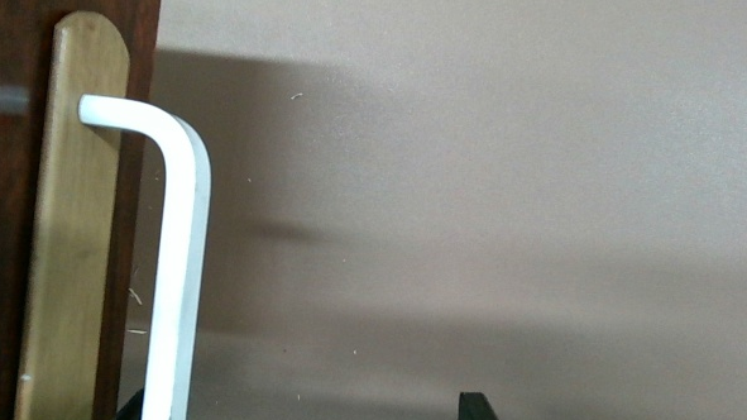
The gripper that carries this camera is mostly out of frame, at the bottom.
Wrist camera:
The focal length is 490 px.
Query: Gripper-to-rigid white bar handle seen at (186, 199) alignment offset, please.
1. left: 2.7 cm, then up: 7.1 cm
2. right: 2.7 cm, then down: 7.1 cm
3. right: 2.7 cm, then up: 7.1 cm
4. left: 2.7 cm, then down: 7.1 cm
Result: 1
